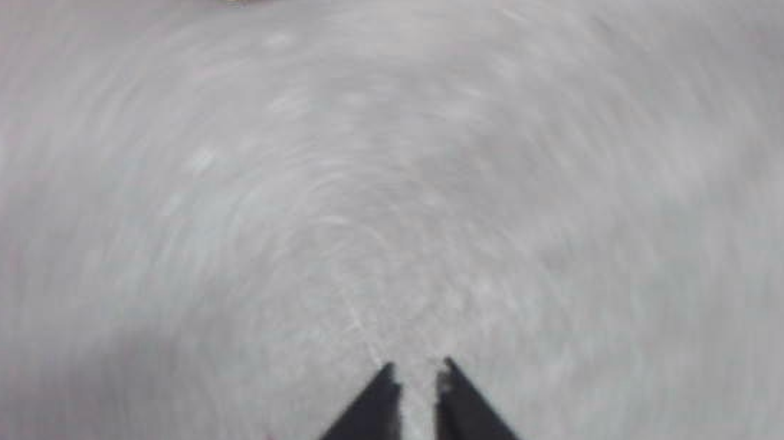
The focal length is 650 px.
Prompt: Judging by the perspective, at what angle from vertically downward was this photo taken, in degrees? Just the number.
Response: 24

